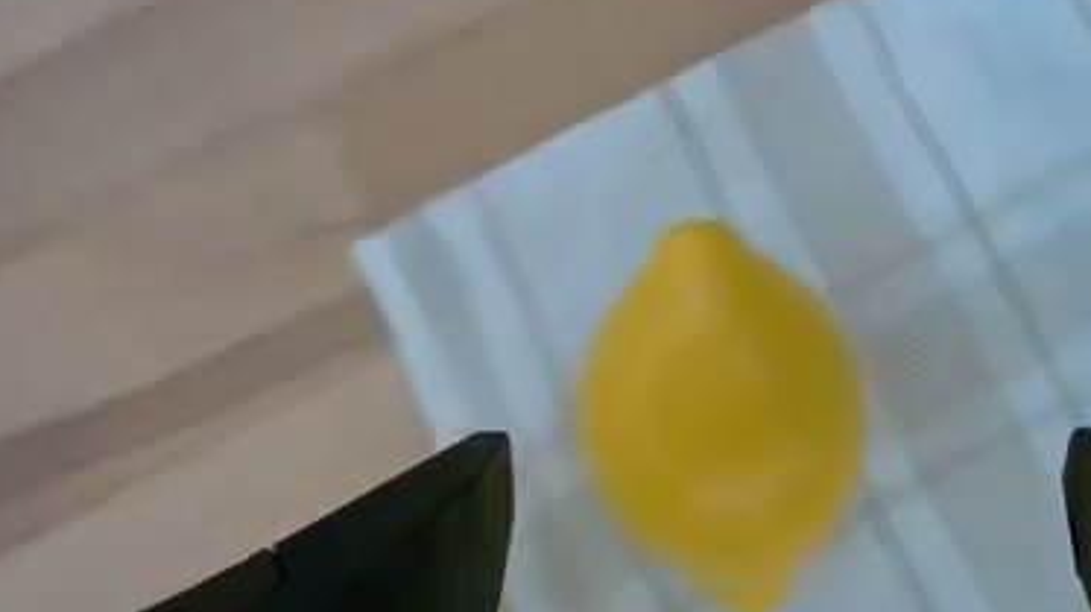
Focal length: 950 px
> Please work out how wide the round yellow toy lemon at [718, 390] is. Answer in meters.
0.044
> Seen from the camera, which is farther off, the cloth at [940, 147] or the round yellow toy lemon at [718, 390]?
cloth
